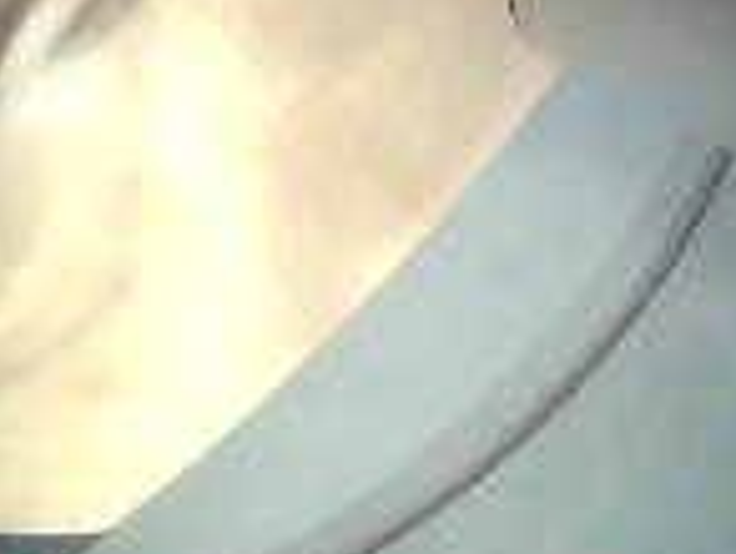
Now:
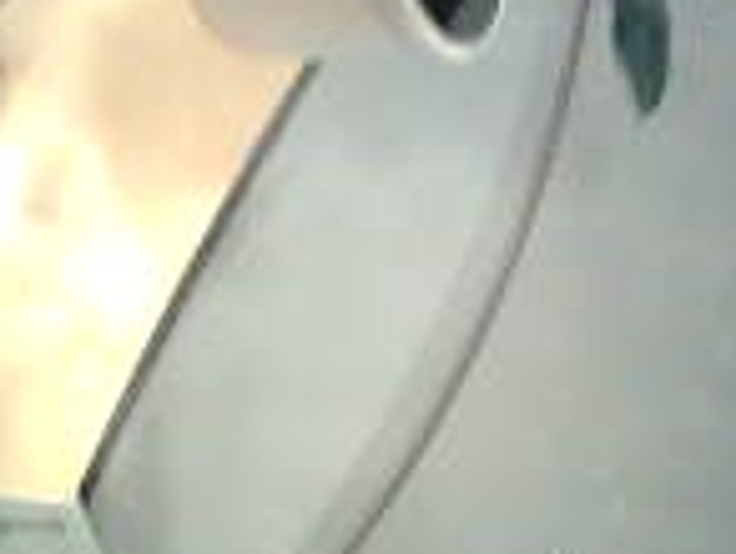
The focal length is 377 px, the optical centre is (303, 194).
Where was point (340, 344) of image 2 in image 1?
[409, 351]
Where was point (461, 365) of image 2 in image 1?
[536, 415]
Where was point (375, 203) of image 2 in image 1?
[489, 203]
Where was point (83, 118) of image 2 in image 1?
[254, 114]
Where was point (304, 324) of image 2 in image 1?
[373, 314]
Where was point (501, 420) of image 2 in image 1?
[556, 482]
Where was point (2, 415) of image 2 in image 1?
[40, 489]
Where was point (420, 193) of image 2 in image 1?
[546, 210]
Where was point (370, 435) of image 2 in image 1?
[417, 454]
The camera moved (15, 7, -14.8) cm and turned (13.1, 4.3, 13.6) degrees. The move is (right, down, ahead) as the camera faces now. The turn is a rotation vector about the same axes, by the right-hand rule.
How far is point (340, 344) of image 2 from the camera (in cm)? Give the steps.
Same point in image 1: (409, 351)
Lens distortion: too large to triangulate
Estimated depth ≈ 72.3 cm
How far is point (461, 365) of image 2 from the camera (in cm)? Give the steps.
Same point in image 1: (536, 415)
Lens distortion: too large to triangulate
Estimated depth ≈ 57.7 cm
